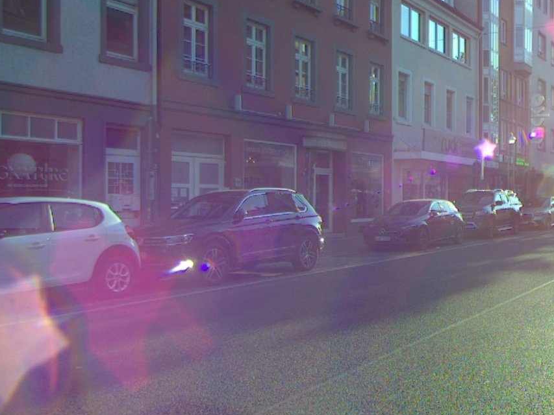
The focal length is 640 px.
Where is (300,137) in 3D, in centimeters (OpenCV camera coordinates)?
(81, -217, 2063)

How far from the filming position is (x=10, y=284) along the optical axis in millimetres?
8783

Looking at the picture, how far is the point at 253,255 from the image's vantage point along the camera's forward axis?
12041mm

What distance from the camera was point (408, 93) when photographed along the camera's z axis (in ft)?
87.7

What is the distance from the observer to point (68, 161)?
48.8 ft

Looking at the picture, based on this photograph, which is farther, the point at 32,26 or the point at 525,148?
the point at 525,148

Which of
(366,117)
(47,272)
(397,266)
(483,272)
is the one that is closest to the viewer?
(47,272)

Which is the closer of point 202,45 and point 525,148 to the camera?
point 202,45

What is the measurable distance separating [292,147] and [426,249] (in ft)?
20.0

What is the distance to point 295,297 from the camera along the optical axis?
29.4ft

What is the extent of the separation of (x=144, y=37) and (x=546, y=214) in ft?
67.2

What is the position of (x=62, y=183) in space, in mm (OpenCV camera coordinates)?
(-4727, -519, 15098)

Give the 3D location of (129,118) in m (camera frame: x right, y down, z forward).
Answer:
(-3.38, -2.00, 15.54)

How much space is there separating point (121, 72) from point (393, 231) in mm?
8185

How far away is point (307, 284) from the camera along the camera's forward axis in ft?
34.2

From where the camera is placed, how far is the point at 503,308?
7.64 meters

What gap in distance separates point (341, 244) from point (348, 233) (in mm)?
3400

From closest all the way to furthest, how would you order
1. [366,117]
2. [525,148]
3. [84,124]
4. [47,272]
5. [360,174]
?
[47,272]
[84,124]
[366,117]
[360,174]
[525,148]

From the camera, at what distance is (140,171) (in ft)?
42.8

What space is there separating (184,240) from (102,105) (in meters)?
5.47

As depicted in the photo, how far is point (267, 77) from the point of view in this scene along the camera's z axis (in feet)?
63.9

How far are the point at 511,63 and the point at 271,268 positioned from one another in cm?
2967

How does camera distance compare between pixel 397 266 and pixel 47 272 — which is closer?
pixel 47 272
